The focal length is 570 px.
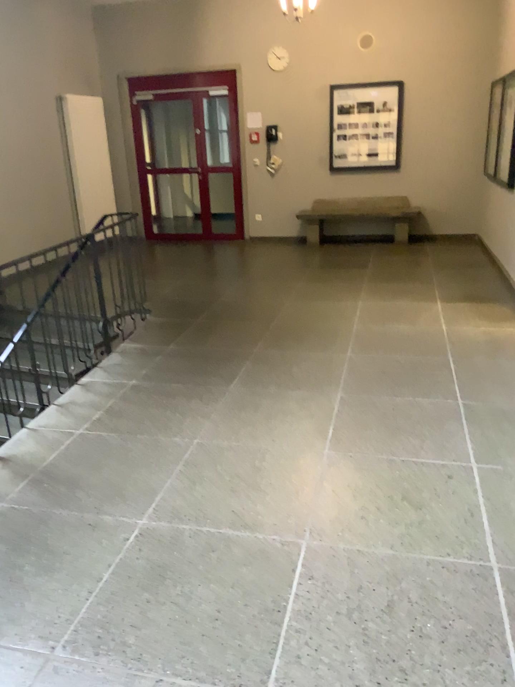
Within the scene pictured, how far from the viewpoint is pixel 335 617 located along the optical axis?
185 centimetres

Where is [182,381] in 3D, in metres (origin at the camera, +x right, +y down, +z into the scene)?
(-0.48, 0.29, 3.71)

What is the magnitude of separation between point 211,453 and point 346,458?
667 mm

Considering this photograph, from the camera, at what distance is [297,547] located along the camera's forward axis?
217 centimetres

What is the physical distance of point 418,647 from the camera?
5.69 feet

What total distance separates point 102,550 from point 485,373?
8.32 feet

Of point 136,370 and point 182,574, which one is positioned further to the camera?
point 136,370

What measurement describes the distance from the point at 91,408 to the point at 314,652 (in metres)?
2.09

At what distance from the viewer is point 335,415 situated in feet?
10.4

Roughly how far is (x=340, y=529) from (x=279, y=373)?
1.60m

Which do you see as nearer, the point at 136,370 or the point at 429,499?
the point at 429,499

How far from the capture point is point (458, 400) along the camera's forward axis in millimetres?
3268

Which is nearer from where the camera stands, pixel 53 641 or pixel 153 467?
pixel 53 641

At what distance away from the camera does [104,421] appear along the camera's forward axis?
3.23m

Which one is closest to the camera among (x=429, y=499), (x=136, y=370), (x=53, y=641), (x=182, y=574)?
(x=53, y=641)

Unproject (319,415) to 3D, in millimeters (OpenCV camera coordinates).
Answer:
(351, 447, 3178)

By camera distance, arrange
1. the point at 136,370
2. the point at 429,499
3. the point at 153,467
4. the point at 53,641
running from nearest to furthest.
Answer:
the point at 53,641 → the point at 429,499 → the point at 153,467 → the point at 136,370

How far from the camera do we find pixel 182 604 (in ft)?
6.35

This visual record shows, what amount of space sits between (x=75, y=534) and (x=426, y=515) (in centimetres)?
143

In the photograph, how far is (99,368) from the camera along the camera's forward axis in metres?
3.99

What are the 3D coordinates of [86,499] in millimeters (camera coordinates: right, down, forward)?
(-759, 726, 2531)

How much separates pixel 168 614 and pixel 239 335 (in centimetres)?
273

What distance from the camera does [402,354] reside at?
3.96 meters
